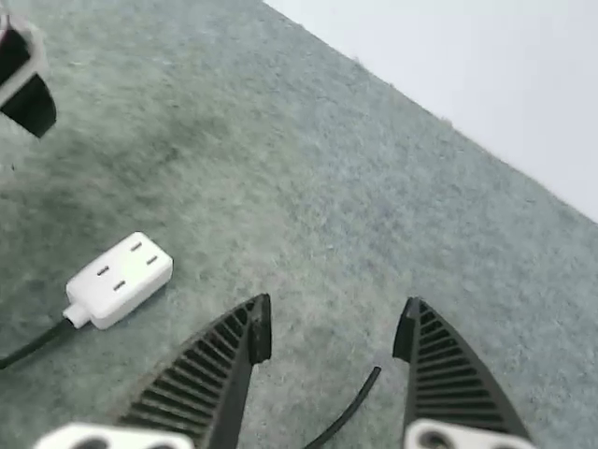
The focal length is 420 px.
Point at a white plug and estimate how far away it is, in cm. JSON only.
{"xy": [134, 268], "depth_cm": 22.3}
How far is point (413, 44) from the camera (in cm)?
43.1
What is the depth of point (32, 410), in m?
0.192
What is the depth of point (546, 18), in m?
0.362
